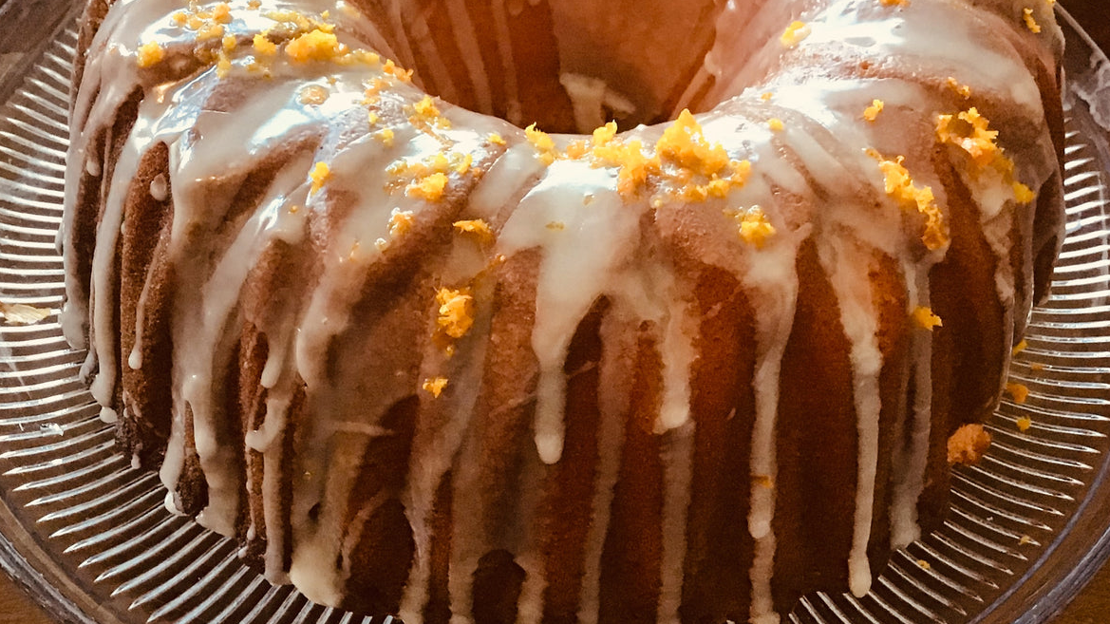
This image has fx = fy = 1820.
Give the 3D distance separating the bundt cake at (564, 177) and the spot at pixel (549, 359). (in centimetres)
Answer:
4.4
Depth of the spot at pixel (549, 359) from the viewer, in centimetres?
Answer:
40.6
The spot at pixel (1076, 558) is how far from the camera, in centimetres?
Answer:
44.2
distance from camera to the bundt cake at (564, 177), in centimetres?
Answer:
42.0
